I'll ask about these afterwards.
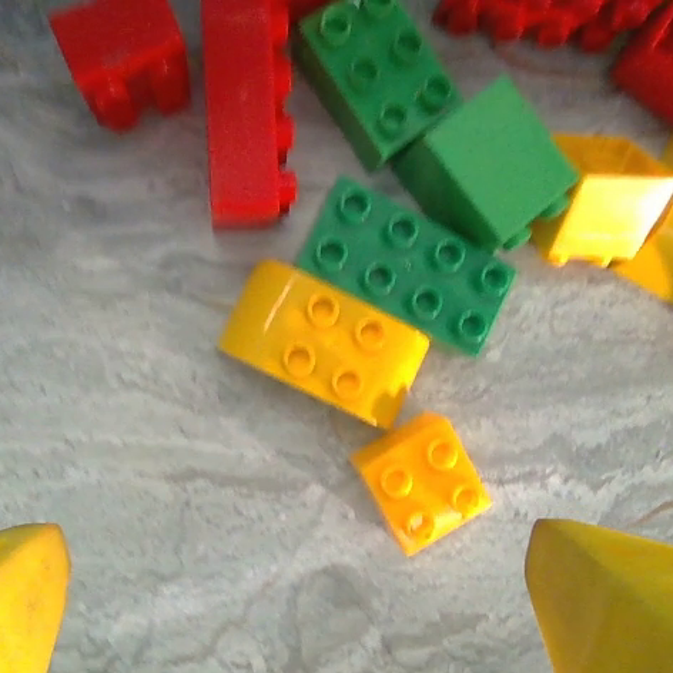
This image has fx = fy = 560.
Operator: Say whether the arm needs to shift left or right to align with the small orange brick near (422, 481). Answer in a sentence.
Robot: The small orange brick near (422, 481) is positioned to the gripper's right.
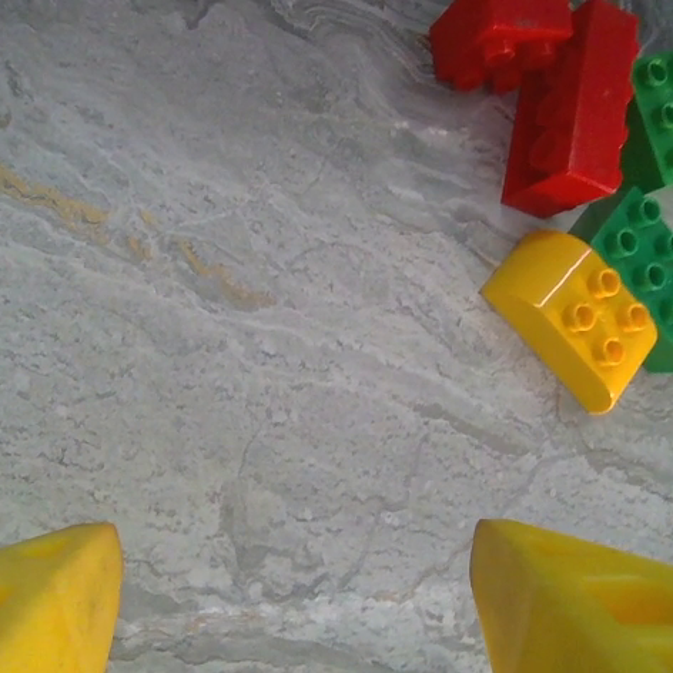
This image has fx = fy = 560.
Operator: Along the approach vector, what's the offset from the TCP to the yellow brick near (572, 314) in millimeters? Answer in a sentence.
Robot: The yellow brick near (572, 314) lies ahead of the gripper tips, along the gripper axis, by 97 mm.
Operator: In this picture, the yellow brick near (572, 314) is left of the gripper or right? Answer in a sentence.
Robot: To grasp the yellow brick near (572, 314), the jaws have to slide right.
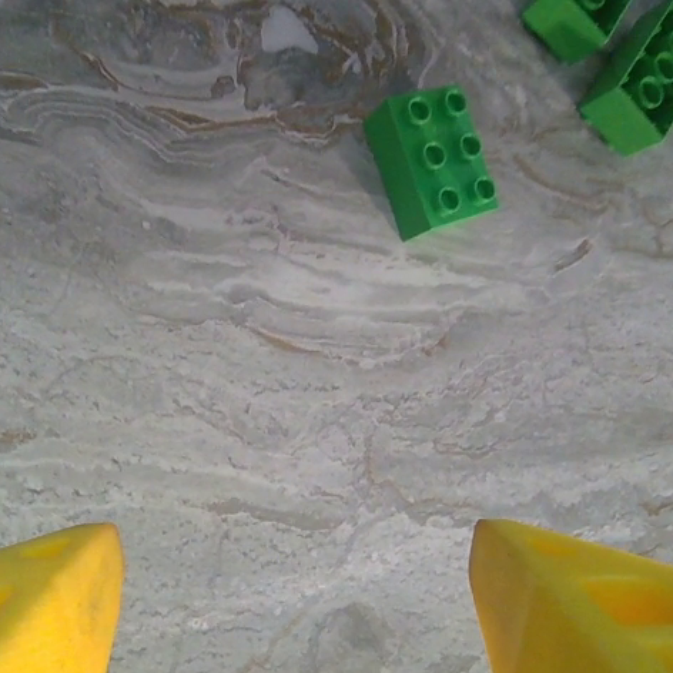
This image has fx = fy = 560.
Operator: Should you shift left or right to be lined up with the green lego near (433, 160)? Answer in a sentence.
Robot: Relative to the end effector, the green lego near (433, 160) falls on the right.
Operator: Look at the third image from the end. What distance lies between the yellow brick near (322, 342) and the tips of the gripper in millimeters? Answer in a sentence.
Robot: Measured at the fingertips, my distance to the yellow brick near (322, 342) is 82 mm.
